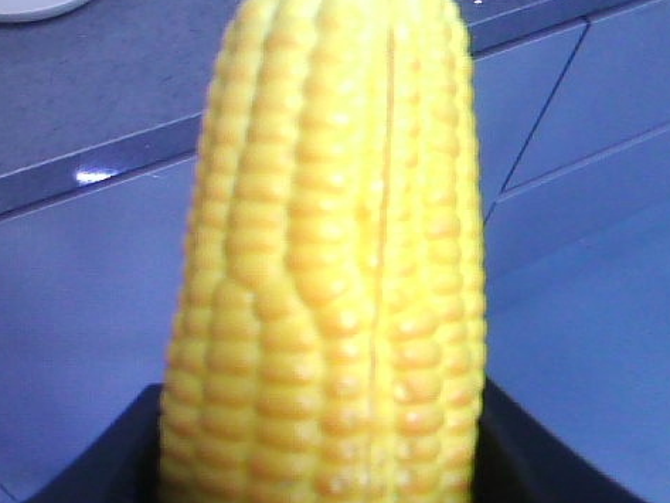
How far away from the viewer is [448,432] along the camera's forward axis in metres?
0.093

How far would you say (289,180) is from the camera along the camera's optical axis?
0.086 metres

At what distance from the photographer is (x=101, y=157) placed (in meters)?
0.569

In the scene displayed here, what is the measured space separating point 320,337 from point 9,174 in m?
0.516

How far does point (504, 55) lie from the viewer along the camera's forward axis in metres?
0.784

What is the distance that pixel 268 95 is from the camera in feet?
0.289

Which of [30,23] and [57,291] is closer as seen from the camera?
[30,23]

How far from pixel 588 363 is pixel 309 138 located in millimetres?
1497

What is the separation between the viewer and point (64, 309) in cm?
70.5

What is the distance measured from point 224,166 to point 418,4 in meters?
0.034

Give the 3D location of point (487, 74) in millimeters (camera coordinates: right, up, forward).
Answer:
(171, 199, 794)

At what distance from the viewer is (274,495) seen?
0.278 feet

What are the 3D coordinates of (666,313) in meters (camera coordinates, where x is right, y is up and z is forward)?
(0.714, -0.135, 1.554)

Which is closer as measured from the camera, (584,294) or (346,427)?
(346,427)

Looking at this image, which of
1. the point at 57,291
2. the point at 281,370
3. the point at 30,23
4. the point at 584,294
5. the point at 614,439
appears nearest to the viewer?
the point at 281,370

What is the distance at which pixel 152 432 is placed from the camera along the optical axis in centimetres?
9.5

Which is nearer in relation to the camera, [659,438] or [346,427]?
[346,427]

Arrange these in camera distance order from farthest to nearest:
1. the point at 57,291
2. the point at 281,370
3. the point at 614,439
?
the point at 614,439, the point at 57,291, the point at 281,370

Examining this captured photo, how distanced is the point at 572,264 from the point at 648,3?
886mm

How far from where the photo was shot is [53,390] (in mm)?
818

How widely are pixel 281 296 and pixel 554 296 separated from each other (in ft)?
5.331

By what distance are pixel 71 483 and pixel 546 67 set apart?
85.2 centimetres

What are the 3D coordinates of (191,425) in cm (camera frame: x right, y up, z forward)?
(-1.8, -2.2, 8.9)
